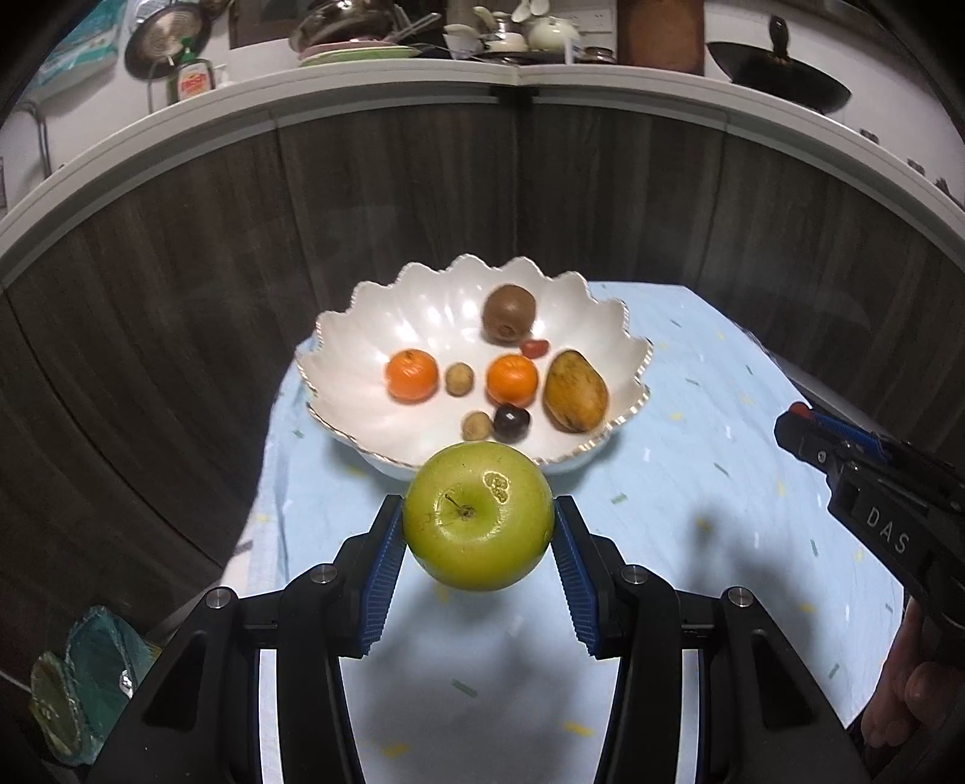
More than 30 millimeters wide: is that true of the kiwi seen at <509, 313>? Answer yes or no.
Yes.

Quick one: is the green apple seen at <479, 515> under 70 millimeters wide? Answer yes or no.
Yes.

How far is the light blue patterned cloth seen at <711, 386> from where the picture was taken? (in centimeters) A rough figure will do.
Approx. 33 centimeters.

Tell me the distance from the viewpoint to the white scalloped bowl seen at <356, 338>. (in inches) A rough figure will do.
Approx. 13 inches.

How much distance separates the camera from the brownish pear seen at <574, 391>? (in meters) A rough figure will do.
Approx. 0.27 meters.

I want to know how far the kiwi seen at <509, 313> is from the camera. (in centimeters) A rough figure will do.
Approx. 35 centimeters.

